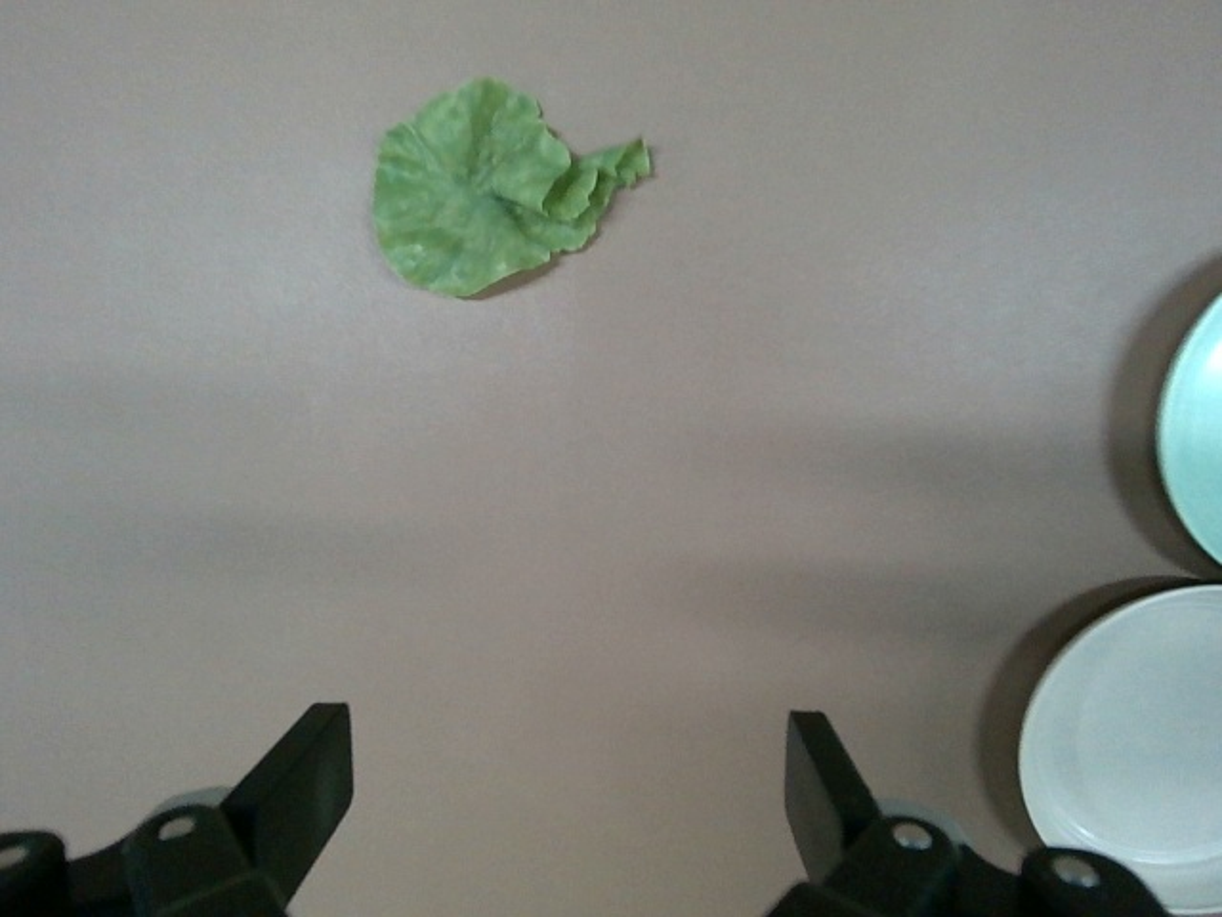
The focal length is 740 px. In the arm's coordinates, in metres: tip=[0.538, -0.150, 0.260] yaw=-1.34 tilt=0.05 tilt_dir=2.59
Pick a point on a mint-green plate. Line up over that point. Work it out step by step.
Mint-green plate: at (1190, 411)
Where the gripper would land: (617, 515)
Error right in the image ≈ 0.311 m
Error up in the image ≈ 0.056 m
Image right, in the arm's axes = (cos(yaw), sin(yaw)) = (cos(-1.34), sin(-1.34)) = (0.229, -0.973)
Image up, in the arm's axes = (-sin(yaw), cos(yaw)) = (0.973, 0.229)
Move = error right * image right + error up * image up = 0.311 * (0.229, -0.973) + 0.056 * (0.973, 0.229) = (0.126, -0.290) m
Target = tip + move = (0.538, -0.150) + (0.126, -0.290) = (0.664, -0.440) m
Distance to move = sqrt(0.126^2 + (-0.290)^2) = 0.316 m
Lined up to begin with (within 0.02 m)? 0.316 >= 0.02, so no
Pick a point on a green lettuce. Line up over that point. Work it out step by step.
Green lettuce: at (482, 191)
Where the gripper would land: (617, 515)
Error right in the image ≈ -0.069 m
Error up in the image ≈ 0.179 m
Image right, in the arm's axes = (cos(yaw), sin(yaw)) = (cos(-1.34), sin(-1.34)) = (0.229, -0.973)
Image up, in the arm's axes = (-sin(yaw), cos(yaw)) = (0.973, 0.229)
Move = error right * image right + error up * image up = -0.069 * (0.229, -0.973) + 0.179 * (0.973, 0.229) = (0.158, 0.108) m
Target = tip + move = (0.538, -0.150) + (0.158, 0.108) = (0.696, -0.042) m
Distance to move = sqrt(0.158^2 + 0.108^2) = 0.191 m
Lined up to begin with (within 0.02 m)? 0.191 >= 0.02, so no
